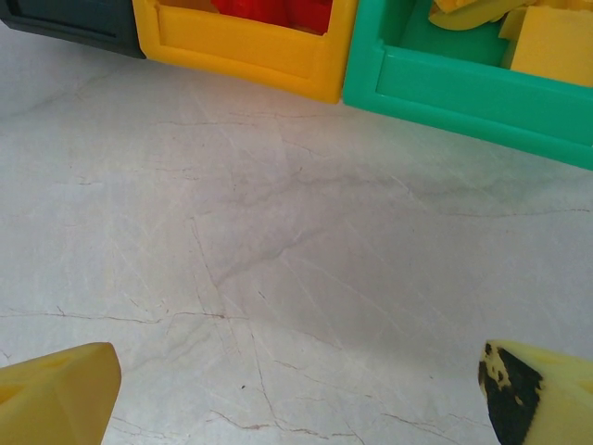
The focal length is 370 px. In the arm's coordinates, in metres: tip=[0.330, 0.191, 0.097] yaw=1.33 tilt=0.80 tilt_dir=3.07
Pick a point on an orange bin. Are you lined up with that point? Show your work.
Orange bin: at (183, 32)
Spot straight below the gripper: (329, 354)
Error right in the picture ~ -0.066 m
Error up in the picture ~ 0.161 m
Picture right, in the arm's axes = (cos(yaw), sin(yaw)) = (cos(1.33), sin(1.33)) = (0.238, 0.971)
Picture up, in the arm's axes = (-sin(yaw), cos(yaw)) = (-0.971, 0.238)
Move = error right * picture right + error up * picture up = -0.066 * (0.238, 0.971) + 0.161 * (-0.971, 0.238) = (-0.172, -0.026) m
Goal = tip + move = (0.330, 0.191) + (-0.172, -0.026) = (0.158, 0.165) m
Length of the move = sqrt((-0.172)**2 + (-0.026)**2) = 0.174 m
Lined up (within 0.02 m)? 0.174 >= 0.02, so no
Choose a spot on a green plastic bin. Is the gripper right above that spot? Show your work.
Green plastic bin: at (417, 71)
Spot straight below the gripper: (329, 354)
Error right in the picture ~ 0.046 m
Error up in the picture ~ 0.113 m
Picture right, in the arm's axes = (cos(yaw), sin(yaw)) = (cos(1.33), sin(1.33)) = (0.238, 0.971)
Picture up, in the arm's axes = (-sin(yaw), cos(yaw)) = (-0.971, 0.238)
Move = error right * picture right + error up * picture up = 0.046 * (0.238, 0.971) + 0.113 * (-0.971, 0.238) = (-0.099, 0.072) m
Goal = tip + move = (0.330, 0.191) + (-0.099, 0.072) = (0.231, 0.263) m
Length of the move = sqrt((-0.099)**2 + 0.072**2) = 0.122 m
Lined up (within 0.02 m)? 0.122 >= 0.02, so no
